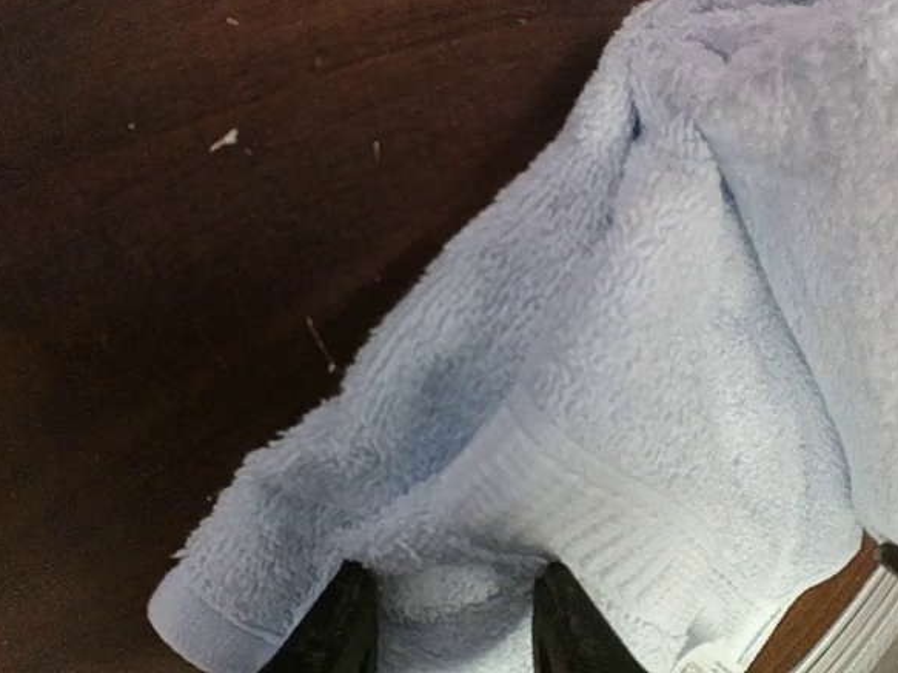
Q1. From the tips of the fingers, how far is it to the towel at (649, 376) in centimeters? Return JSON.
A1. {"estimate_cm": 5.6}

